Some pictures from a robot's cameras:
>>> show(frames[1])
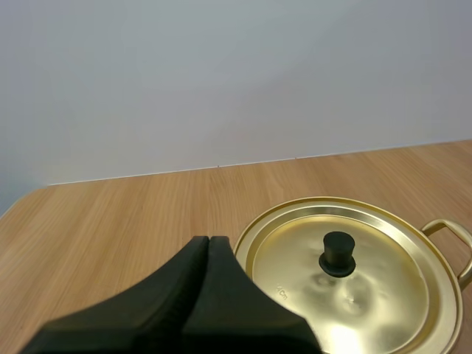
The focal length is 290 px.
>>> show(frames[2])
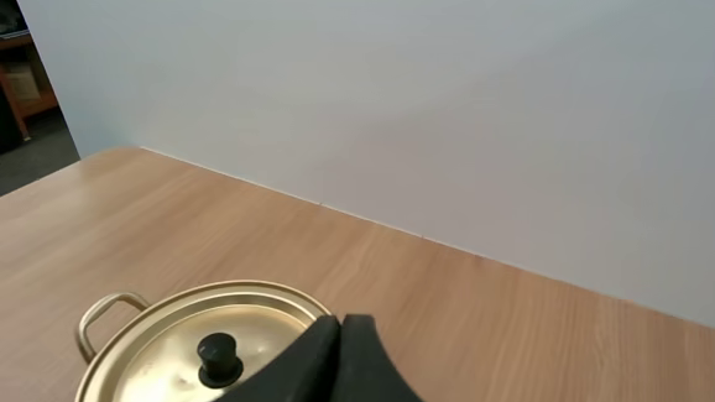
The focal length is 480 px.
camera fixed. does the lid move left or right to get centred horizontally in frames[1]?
left
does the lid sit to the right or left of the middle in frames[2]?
left
